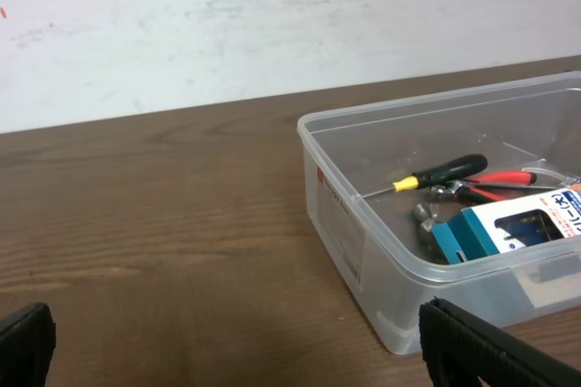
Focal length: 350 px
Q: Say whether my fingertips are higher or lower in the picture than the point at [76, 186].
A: lower
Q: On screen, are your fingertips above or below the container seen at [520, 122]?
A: below
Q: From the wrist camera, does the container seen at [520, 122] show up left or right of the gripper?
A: right
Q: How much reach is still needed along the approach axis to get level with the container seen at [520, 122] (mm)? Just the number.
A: 298
